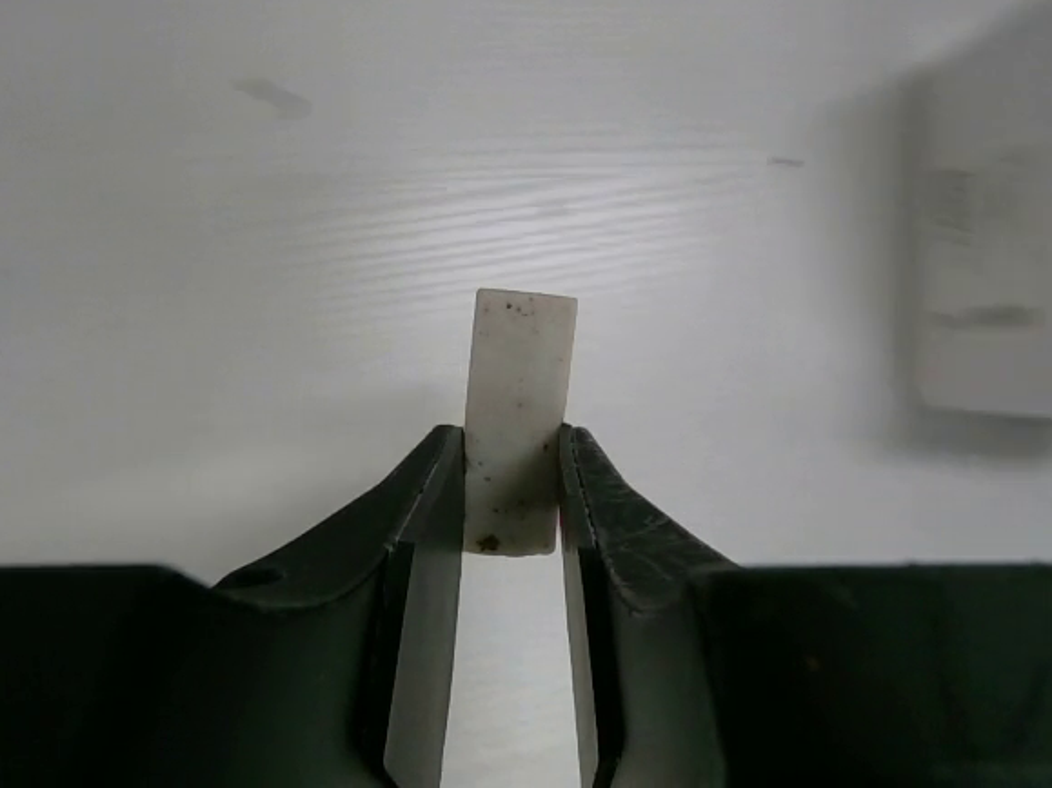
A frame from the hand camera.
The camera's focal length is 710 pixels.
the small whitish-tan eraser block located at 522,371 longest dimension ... 5 cm
